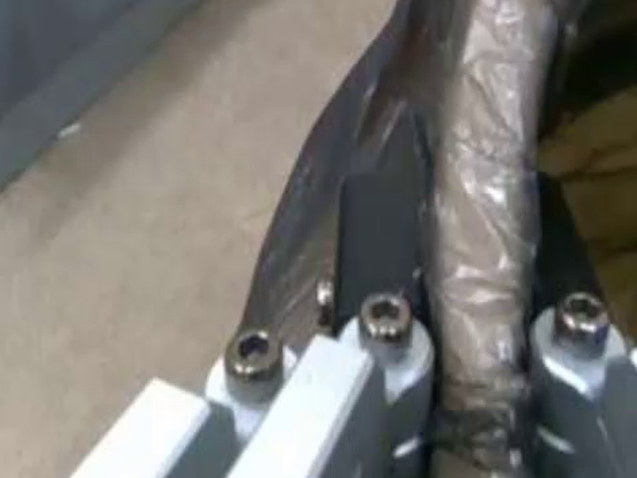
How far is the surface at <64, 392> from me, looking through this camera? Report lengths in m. 0.577
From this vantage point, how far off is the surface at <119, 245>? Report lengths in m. 0.658
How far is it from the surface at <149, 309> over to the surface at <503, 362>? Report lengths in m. 0.556
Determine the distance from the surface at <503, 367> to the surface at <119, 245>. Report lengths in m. 0.598
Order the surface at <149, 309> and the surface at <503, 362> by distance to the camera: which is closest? surface at <503, 362>
